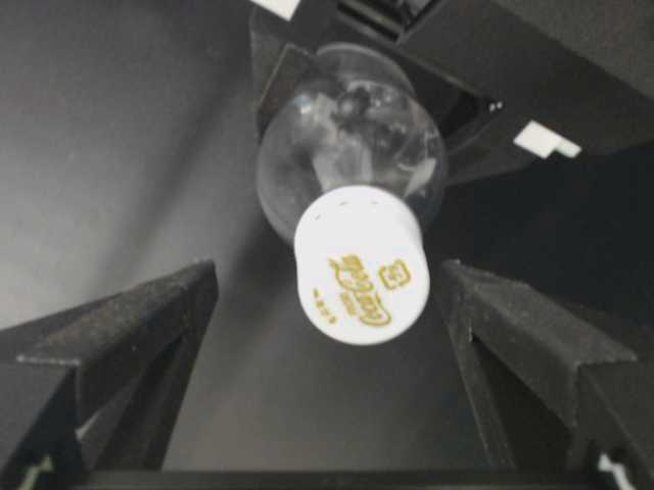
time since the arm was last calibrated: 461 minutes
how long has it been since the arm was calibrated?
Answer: it's been 461 minutes since the arm was last calibrated.
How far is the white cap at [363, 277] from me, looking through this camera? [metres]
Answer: 0.145 m
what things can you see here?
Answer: a clear bottle with a white cap, dark gripper jaws, a dark surface
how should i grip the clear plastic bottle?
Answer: hold it gently but firmly around its sides so you don't crush the plastic.
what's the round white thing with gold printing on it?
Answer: a bottle cap
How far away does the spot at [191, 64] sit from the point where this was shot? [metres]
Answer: 0.311 m
